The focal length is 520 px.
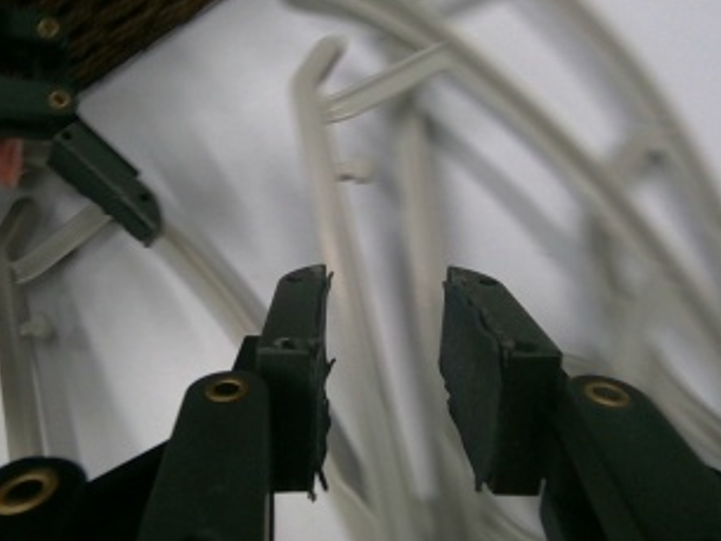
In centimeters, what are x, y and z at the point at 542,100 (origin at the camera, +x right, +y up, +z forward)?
(7.2, 6.7, 20.6)

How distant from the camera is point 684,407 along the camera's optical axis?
0.156 metres

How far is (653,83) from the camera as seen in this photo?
0.661 ft

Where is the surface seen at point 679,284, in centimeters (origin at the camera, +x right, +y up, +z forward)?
(10.3, -0.5, 17.2)

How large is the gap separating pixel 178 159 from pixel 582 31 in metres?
0.178

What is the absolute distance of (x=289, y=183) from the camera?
0.676 feet

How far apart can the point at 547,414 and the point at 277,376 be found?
3.9 centimetres

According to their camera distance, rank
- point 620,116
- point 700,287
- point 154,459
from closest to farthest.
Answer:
point 154,459 → point 700,287 → point 620,116

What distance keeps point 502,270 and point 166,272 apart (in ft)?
0.412

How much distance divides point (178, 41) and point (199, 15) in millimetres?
18

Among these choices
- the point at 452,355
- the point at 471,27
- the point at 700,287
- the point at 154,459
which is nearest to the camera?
the point at 154,459

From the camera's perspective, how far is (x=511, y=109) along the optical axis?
0.676 ft

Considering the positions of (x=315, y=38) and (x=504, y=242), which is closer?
(x=504, y=242)

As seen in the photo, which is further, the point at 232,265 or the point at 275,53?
the point at 275,53

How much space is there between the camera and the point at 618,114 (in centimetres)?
19.9

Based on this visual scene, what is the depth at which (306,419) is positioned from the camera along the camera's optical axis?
0.075m

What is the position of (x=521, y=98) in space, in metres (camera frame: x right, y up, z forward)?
(0.064, 0.069, 0.208)

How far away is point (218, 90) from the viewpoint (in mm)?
231

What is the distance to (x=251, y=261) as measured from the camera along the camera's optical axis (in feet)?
0.638

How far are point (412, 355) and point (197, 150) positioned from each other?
12.8 centimetres

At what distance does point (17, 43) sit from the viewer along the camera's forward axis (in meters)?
0.143

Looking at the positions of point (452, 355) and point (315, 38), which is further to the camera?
point (315, 38)

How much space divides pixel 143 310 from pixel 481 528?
0.138 metres
